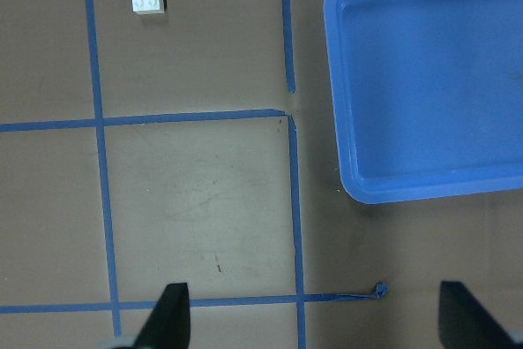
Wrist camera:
[request] Would the centre of the photo get closer to the tray at (445,53) if the tray at (445,53) were nudged slightly rightward?
[reply] No
[request] Suppose a hand presses on the camera-view right side of the white block at (147,1) and shoves it sideways; will the white block at (147,1) go away from the gripper or toward the gripper?
[reply] Away from the gripper
